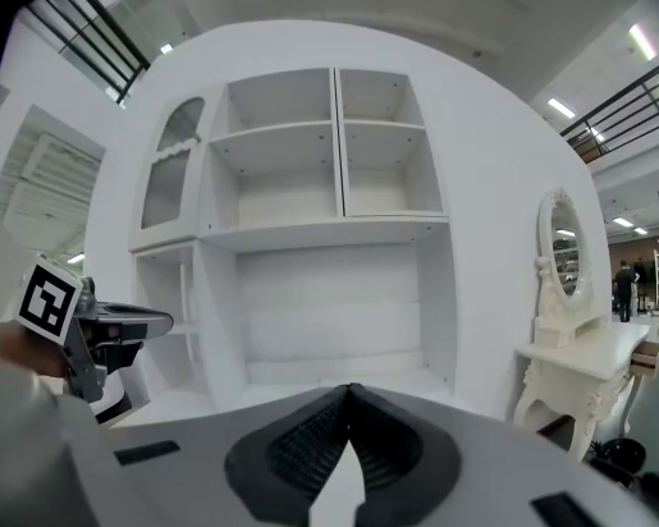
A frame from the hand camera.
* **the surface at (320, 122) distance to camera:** 52 cm
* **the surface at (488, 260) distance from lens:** 65 cm
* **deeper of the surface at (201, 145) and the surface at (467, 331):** the surface at (467, 331)
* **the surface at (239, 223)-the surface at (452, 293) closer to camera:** the surface at (452, 293)
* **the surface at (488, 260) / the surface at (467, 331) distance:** 31 cm
